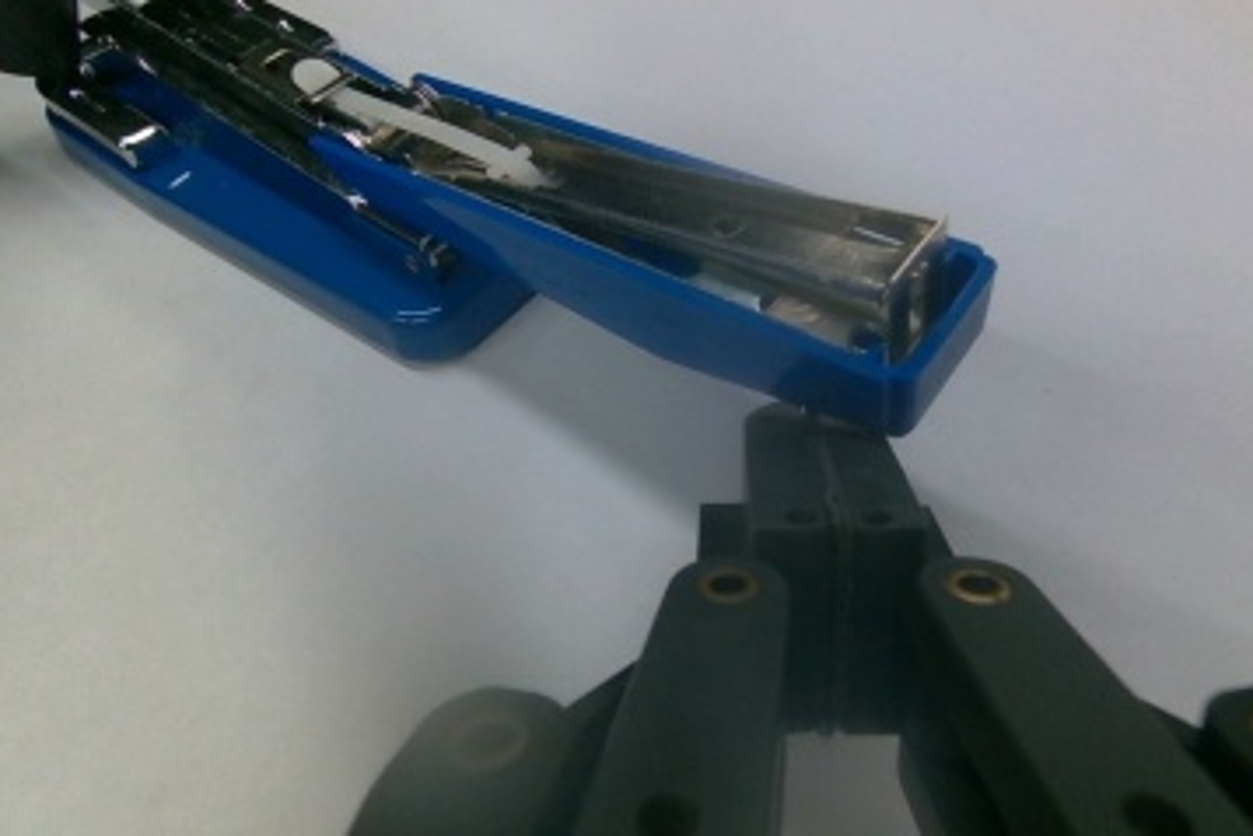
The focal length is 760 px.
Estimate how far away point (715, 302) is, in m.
0.085
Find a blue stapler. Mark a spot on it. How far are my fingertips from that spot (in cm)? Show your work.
Where the fingertips would meet: pixel (797, 459), depth ≈ 11.2 cm
Blue stapler: pixel (421, 201), depth ≈ 12.2 cm
Forward = object depth - fingertip depth = 12.2 - 11.2 = 1.0 cm
Right of the fingertips ≈ -6.0 cm
Down from the fingertips ≈ -4.1 cm
Distance = sqrt(forward^2 + right^2 + down^2) = sqrt(1.0^2 + (-6.0)^2 + (-4.1)^2) = 7.3 cm
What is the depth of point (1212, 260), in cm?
15.4
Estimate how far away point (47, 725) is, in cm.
10.6
